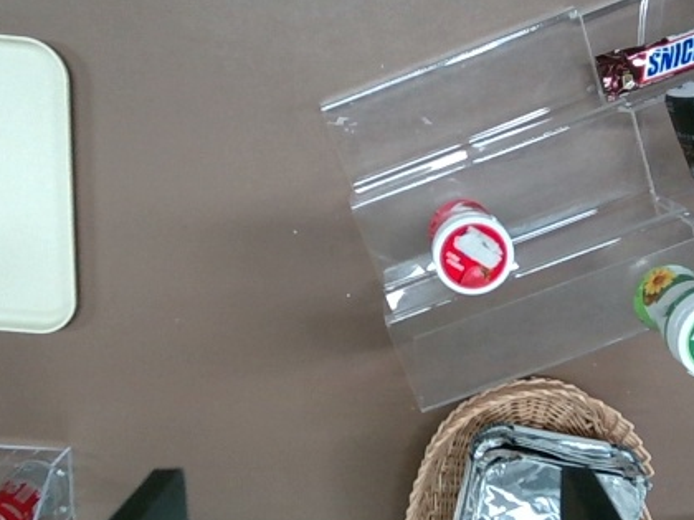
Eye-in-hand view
The camera sees the spot at x=481, y=436 at a depth of 575 mm.
Between the spot at x=456, y=382 and the spot at x=465, y=418, the lens is nearest to the spot at x=456, y=382.
The range from the camera to the spot at x=392, y=50 is 549 mm.
From where the picture was taken, the spot at x=25, y=246 is about 623 mm away.
In this photo, of the spot at x=546, y=207 and the spot at x=445, y=372, the one closer to the camera is the spot at x=445, y=372.
